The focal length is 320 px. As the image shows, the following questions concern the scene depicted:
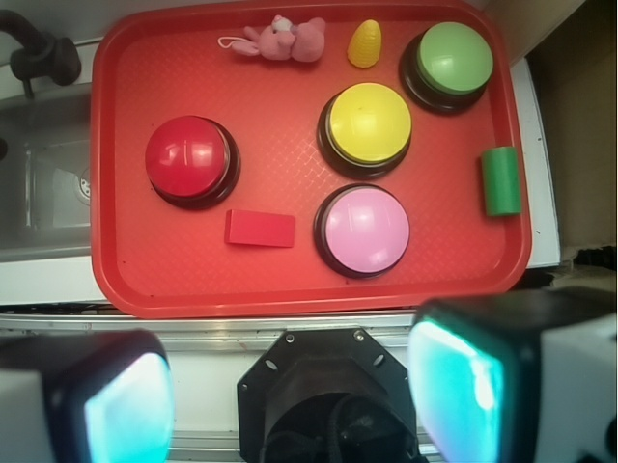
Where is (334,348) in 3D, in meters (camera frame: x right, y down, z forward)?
(0.037, 0.102, 0.287)

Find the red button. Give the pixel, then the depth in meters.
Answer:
(190, 160), 0.282 meters

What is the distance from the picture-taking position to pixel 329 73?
319mm

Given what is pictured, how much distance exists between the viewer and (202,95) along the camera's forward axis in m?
0.32

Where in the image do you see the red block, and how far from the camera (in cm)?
(259, 229), 30.0 cm

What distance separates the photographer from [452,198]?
311 millimetres

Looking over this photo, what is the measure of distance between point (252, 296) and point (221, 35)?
271 millimetres

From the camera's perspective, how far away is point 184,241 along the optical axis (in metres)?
0.31

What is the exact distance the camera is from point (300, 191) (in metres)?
0.31

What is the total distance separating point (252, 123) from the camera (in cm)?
31.6

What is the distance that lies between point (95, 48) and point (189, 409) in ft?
1.28

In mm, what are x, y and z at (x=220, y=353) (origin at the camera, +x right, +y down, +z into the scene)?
(-70, 112, 301)

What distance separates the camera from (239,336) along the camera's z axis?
0.30 m

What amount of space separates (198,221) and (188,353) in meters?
0.13

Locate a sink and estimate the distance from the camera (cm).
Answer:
(48, 183), 31.7 cm

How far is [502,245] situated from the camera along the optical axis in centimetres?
30.8

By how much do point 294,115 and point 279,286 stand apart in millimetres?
171

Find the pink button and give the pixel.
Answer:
(364,229)

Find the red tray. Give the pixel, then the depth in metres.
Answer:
(115, 280), 0.300 metres
